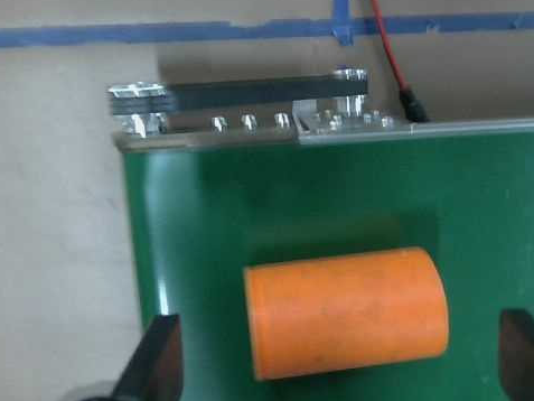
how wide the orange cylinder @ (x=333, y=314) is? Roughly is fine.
Roughly 46mm.
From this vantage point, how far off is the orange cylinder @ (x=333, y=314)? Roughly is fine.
Somewhere near 217mm.
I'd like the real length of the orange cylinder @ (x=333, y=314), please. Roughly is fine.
Around 84mm long.
